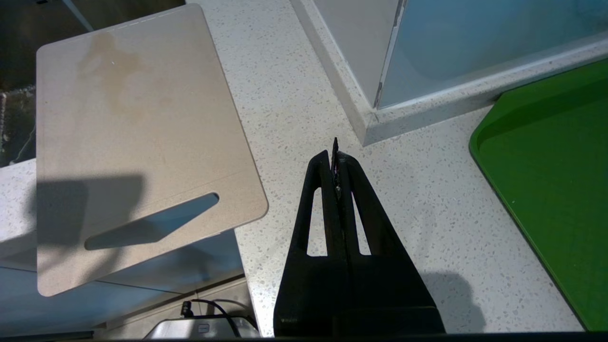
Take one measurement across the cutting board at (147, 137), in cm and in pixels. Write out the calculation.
Actual size ≈ 24.7 cm
Endpoints: (37, 174), (235, 108)
Size in the image = √((235 − 37)² + (174 − 108)²) = 209 px
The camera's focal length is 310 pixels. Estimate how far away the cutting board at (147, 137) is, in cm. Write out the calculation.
Depth = focal length × actual size / size in the image = 310 × 24.7 / 209 = 36.6 cm
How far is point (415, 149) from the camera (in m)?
0.366
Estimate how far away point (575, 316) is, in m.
0.284
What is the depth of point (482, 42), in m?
0.312
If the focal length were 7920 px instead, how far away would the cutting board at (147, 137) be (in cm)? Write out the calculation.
Depth = focal length × actual size / size in the image = 7920 × 24.7 / 209 = 936.0 cm
